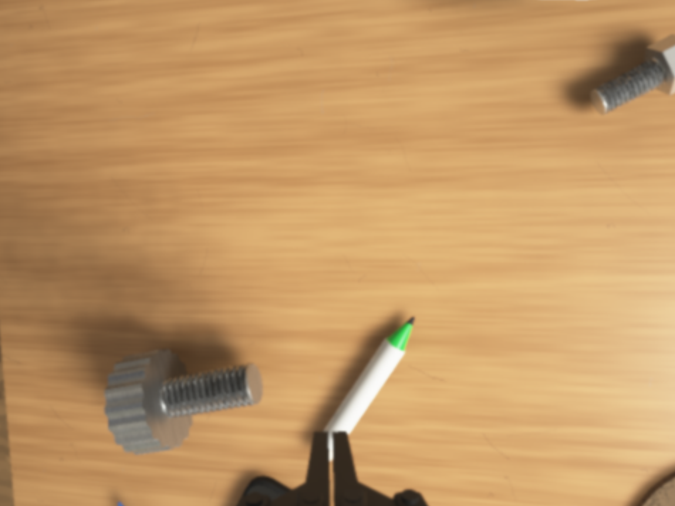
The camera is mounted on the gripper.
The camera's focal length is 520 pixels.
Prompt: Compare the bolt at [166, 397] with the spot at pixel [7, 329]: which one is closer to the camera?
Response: the bolt at [166, 397]

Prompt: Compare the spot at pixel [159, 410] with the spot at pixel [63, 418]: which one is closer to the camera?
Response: the spot at pixel [159, 410]

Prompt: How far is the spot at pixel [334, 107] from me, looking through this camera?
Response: around 0.248 meters

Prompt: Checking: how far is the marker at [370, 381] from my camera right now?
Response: around 0.242 meters

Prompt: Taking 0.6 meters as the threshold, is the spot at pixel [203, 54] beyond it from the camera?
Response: nope

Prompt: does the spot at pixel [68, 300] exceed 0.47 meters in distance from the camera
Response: nope

